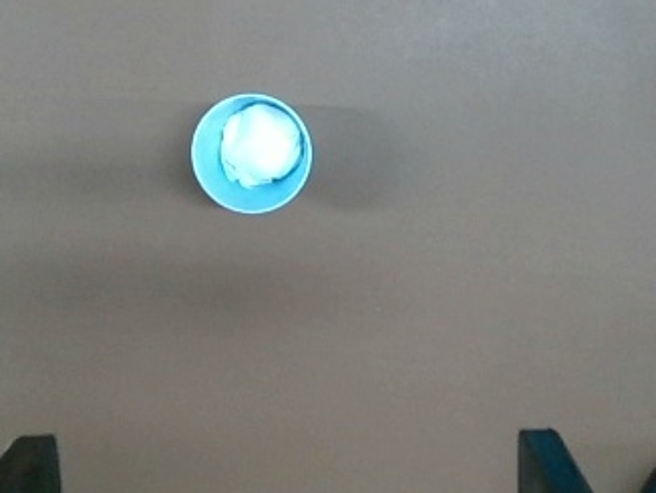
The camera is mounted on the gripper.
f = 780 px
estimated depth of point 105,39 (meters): 0.558
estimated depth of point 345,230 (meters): 0.585
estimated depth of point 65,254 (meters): 0.596
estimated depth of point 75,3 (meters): 0.552
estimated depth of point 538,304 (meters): 0.593
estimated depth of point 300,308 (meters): 0.600
